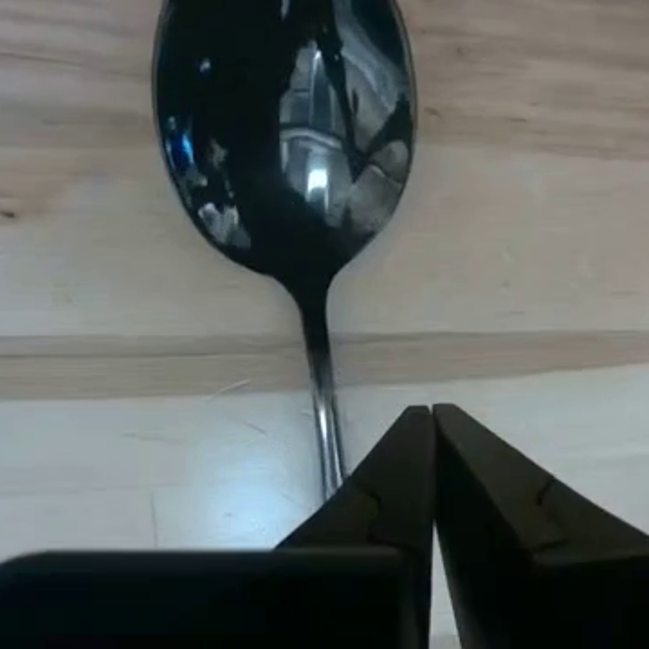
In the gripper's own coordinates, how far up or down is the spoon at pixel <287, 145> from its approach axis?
It's 2.0 inches up in the gripper's frame.
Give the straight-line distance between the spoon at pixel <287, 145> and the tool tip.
Looks like 2.3 inches.
